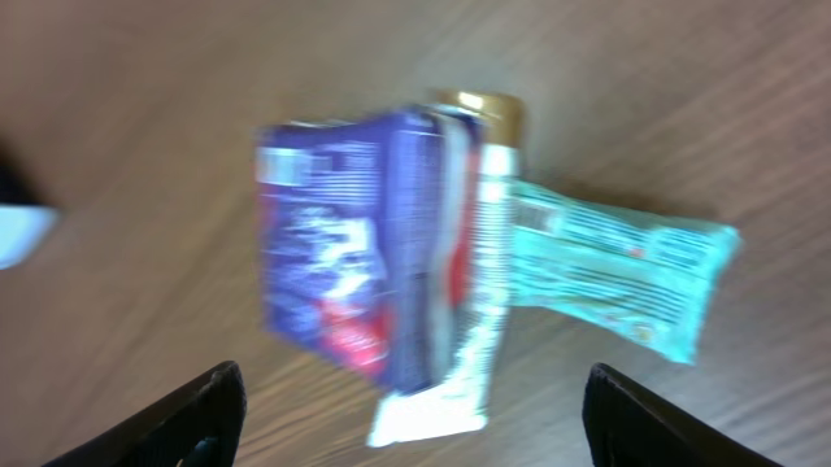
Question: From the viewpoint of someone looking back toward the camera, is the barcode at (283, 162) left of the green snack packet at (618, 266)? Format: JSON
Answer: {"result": "no"}

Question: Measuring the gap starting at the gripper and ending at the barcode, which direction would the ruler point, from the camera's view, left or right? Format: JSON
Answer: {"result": "left"}

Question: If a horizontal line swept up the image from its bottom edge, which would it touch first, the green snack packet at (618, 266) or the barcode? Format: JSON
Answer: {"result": "the green snack packet"}

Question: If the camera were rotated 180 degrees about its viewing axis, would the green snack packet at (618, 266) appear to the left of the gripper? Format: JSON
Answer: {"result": "yes"}

